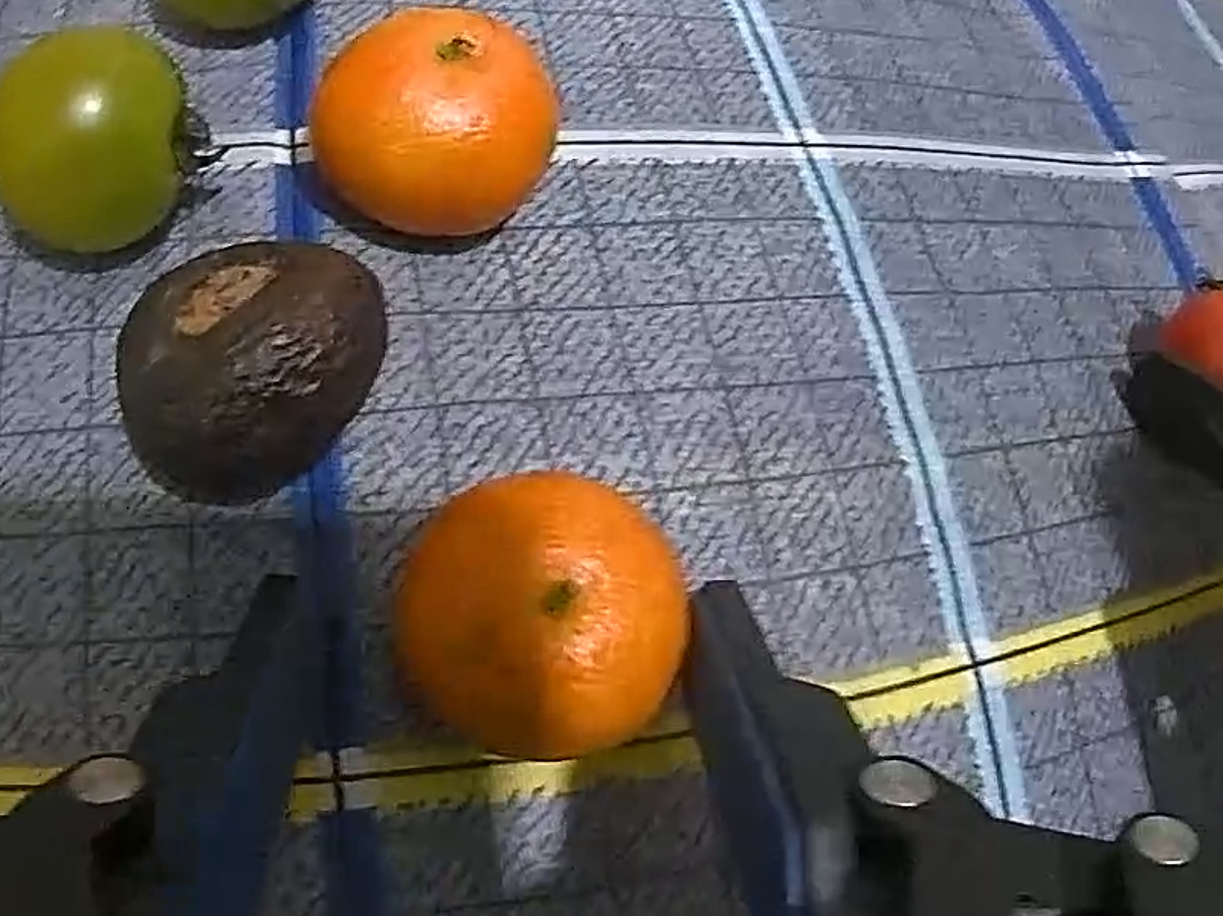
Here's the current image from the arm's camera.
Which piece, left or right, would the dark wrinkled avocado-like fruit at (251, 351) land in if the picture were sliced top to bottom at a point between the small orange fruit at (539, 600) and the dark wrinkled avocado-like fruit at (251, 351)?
left
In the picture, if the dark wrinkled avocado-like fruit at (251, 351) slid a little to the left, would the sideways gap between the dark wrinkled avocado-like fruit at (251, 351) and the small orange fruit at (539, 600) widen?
yes
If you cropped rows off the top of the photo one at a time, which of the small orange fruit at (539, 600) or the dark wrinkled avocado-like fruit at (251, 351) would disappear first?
the dark wrinkled avocado-like fruit
